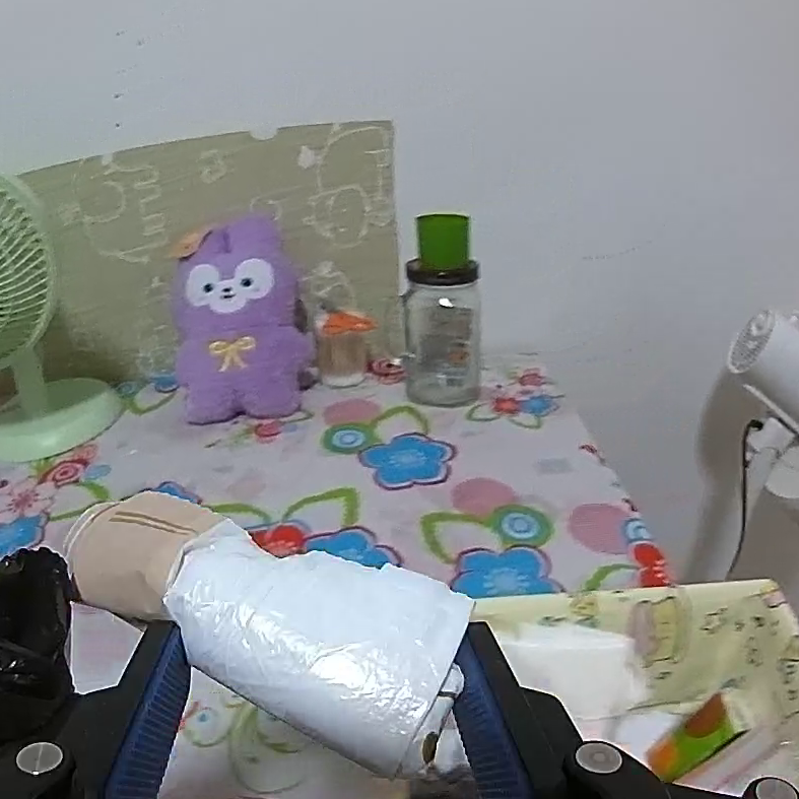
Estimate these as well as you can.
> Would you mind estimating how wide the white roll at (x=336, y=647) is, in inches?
1.2in
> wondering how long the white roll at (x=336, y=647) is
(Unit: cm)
I'd say 5.5cm.
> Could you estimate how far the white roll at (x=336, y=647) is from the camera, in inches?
Somewhere near 4.1in.
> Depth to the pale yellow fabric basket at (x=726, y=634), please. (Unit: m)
About 0.254m from the camera.
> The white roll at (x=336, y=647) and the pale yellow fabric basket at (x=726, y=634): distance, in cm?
Looks like 25.2cm.
